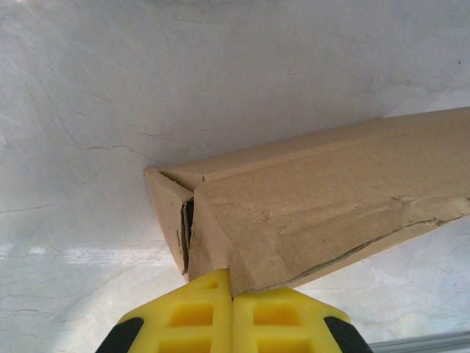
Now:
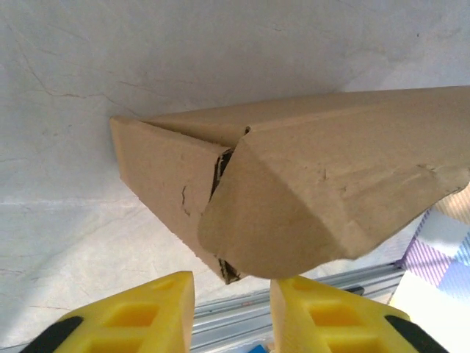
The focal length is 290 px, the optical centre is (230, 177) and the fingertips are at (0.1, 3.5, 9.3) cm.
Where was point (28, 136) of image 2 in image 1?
[60, 185]
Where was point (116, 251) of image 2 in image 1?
[140, 297]
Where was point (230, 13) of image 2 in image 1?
[241, 64]
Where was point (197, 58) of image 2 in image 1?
[213, 107]
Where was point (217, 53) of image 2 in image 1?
[232, 101]
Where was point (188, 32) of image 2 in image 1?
[201, 85]
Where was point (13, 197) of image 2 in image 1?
[46, 240]
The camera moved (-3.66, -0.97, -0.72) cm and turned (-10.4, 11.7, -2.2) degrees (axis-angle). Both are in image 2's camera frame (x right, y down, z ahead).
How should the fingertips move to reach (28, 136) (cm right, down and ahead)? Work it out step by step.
In image 1: (60, 185)
Lens distortion: small
Corrected for the turn = (60, 185) rotated by (10.4, -11.7, 2.2) degrees = (-35, 120)
Parallax in x = -35 - 28 = -63 px
Pixels from centre = -35 - 230 = -265 px
Depth = (focal length × move right - pixels from centre × move ahead) / parallax = (290 × (-3.66) - (-265) × (-0.72)) / (-63) = (-1061.4 - 190.8) / (-63) = -1252.2 / (-63) = 19.9 cm
Right of the camera ≈ -14.2 cm
Down from the camera ≈ -2.8 cm
From the fingertips = (right, down, depth) - fingertips = (-14.2, -2.8, 19.9) - (0.1, 3.5, 9.3) = (-14.3, -6.3, 10.6) cm
If I closed now, would that point be between the fingertips? no
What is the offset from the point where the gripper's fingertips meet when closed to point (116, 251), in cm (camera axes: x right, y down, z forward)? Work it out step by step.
In image 1: (140, 297)
Lens distortion: small
Corrected for the turn = (140, 297) rotated by (10.4, -11.7, 2.2) degrees = (73, 242)
Parallax in x = 73 - 116 = -43 px
Pixels from centre = 73 - 230 = -157 px
Depth = (focal length × move right - pixels from centre × move ahead) / parallax = (290 × (-3.66) - (-157) × (-0.72)) / (-43) = (-1061.4 - 113.04) / (-43) = -1174.44 / (-43) = 27.3 cm
Right of the camera = (x - centre x) × depth / focal length = (116 - 230) × 27.3 / 290 = -10.7 cm
Down from the camera = (y - centre y) × depth / focal length = (251 - 177) × 27.3 / 290 = 7.0 cm
From the fingertips = (right, down, depth) - fingertips = (-10.7, 7.0, 27.3) - (0.1, 3.5, 9.3) = (-10.8, 3.5, 18.0) cm
If I closed now, would that point be between the fingertips? no
